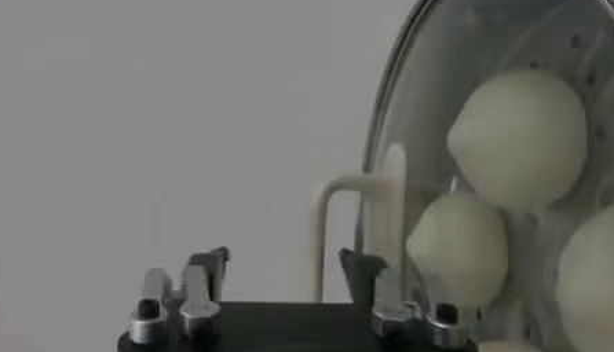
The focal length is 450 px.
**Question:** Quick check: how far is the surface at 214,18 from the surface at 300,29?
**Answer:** around 10.3 cm

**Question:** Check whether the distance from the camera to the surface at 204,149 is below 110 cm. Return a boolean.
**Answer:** true

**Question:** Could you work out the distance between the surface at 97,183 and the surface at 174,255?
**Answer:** around 12.3 cm

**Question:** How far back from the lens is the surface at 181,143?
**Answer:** around 53.1 cm

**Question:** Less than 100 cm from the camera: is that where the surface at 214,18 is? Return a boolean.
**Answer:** true

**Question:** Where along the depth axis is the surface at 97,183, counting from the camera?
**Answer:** around 51.1 cm

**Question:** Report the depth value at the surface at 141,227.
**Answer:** around 52.6 cm

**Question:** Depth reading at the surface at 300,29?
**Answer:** around 52.7 cm

